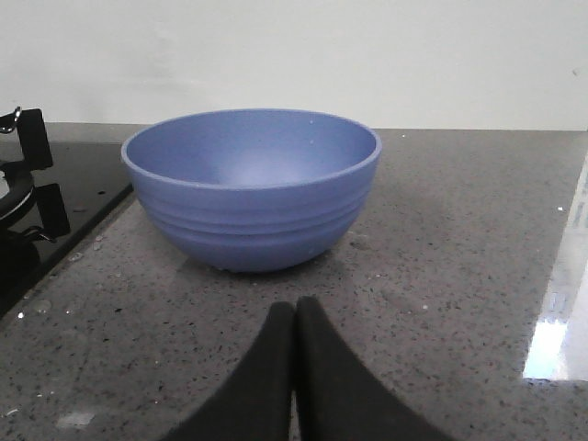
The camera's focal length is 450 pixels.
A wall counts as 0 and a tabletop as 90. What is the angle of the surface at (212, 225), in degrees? 14
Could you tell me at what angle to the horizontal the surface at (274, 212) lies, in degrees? 80
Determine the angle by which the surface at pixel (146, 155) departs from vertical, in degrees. 22
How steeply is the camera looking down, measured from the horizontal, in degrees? 27
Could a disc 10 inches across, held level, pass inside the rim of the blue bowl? No.
